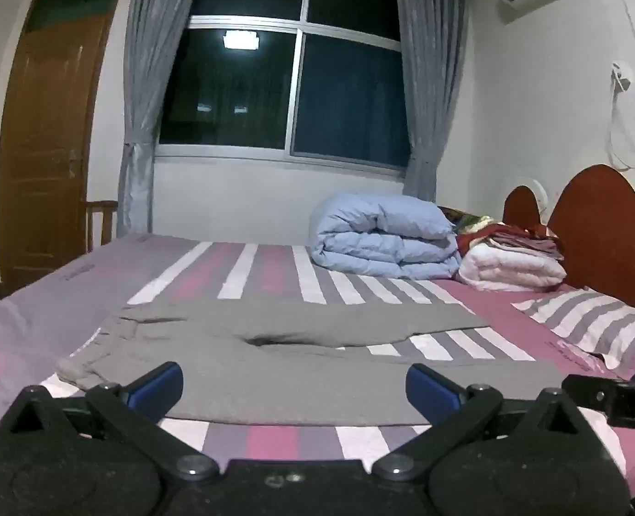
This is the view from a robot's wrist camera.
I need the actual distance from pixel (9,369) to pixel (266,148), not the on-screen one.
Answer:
1.82 meters
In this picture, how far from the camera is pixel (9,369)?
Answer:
0.33 meters
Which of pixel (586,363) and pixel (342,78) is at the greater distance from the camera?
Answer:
pixel (342,78)
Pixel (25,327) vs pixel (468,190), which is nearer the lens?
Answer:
pixel (25,327)
